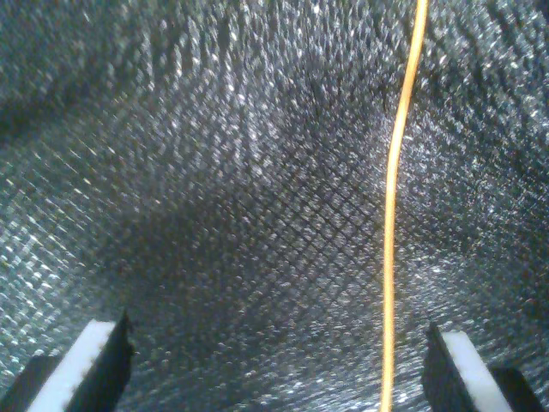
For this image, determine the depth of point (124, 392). 35.0cm
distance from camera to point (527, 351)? 32.3cm
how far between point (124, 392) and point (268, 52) 24.3cm
